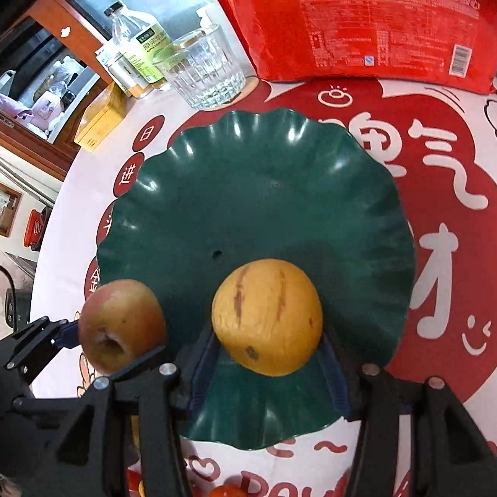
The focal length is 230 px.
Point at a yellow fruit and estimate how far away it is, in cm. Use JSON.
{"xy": [266, 307], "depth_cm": 9.1}
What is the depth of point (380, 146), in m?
0.15
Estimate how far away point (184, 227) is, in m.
0.17
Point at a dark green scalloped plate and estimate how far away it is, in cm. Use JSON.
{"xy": [278, 183], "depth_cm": 15.3}
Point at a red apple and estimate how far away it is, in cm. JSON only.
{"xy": [121, 323], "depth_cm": 11.0}
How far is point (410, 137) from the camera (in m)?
0.14
